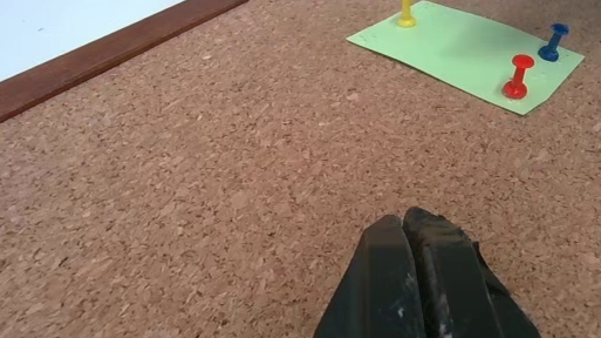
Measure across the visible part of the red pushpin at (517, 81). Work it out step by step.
Real span ~ 1.4 cm
Edge pixels: (512, 97), (527, 55)
Span in the image = sqrt((527 - 512)**2 + (97 - 55)**2) = 45 px
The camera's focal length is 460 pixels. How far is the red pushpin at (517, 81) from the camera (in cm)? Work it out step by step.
Distance from the camera = focal length * real span / span in the image = 460 * 1.4 / 45 = 14.3 cm
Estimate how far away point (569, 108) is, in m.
0.151
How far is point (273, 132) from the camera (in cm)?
13.9
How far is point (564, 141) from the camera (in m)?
0.139
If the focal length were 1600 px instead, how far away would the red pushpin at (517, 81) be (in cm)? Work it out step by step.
Distance from the camera = focal length * real span / span in the image = 1600 * 1.4 / 45 = 49.8 cm
